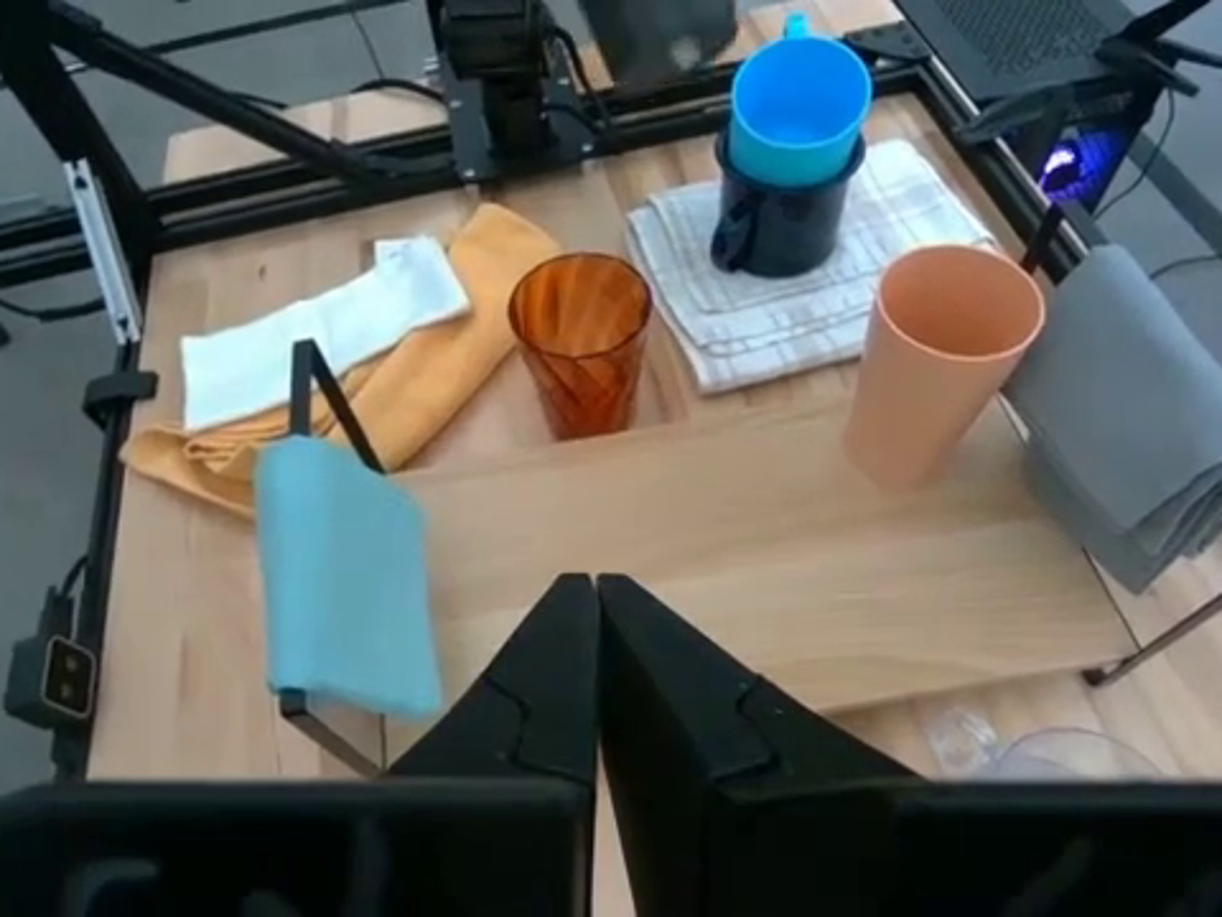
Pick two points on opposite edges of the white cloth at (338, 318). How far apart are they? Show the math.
True size: about 23.0 cm
Edges: (187, 392), (448, 265)
Size in the image = sqrt((448 - 187)^2 + (392 - 265)^2) = 290 px
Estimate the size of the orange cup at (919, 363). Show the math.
True size: about 13.8 cm
Edges: (852, 461), (994, 255)
Size in the image = sqrt((994 - 852)^2 + (461 - 255)^2) = 250 px
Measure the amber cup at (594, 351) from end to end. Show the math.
True size: about 12.2 cm
Edges: (563, 256), (621, 430)
Size in the image = sqrt((621 - 563)^2 + (430 - 256)^2) = 183 px
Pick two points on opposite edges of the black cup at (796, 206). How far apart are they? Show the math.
True size: about 8.6 cm
Edges: (720, 204), (842, 208)
Size in the image = sqrt((842 - 720)^2 + (208 - 204)^2) = 122 px
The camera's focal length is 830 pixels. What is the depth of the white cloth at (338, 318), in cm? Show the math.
Distance = focal length * true size / size in the image = 830 * 23.0 / 290 = 65.8 cm
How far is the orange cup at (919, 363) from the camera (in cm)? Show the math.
Distance = focal length * true size / size in the image = 830 * 13.8 / 250 = 45.8 cm
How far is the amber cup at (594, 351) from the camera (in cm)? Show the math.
Distance = focal length * true size / size in the image = 830 * 12.2 / 183 = 55.3 cm
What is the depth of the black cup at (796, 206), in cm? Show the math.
Distance = focal length * true size / size in the image = 830 * 8.6 / 122 = 58.5 cm
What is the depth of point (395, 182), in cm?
75.8
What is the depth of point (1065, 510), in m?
0.450
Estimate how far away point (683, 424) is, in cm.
54.3
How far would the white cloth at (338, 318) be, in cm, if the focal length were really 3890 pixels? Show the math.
Distance = focal length * true size / size in the image = 3890 * 23.0 / 290 = 308.5 cm
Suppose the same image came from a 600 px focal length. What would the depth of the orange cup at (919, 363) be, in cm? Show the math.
Distance = focal length * true size / size in the image = 600 * 13.8 / 250 = 33.1 cm
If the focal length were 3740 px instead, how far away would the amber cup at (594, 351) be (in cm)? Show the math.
Distance = focal length * true size / size in the image = 3740 * 12.2 / 183 = 249.3 cm
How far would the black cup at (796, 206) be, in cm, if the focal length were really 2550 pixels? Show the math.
Distance = focal length * true size / size in the image = 2550 * 8.6 / 122 = 179.8 cm
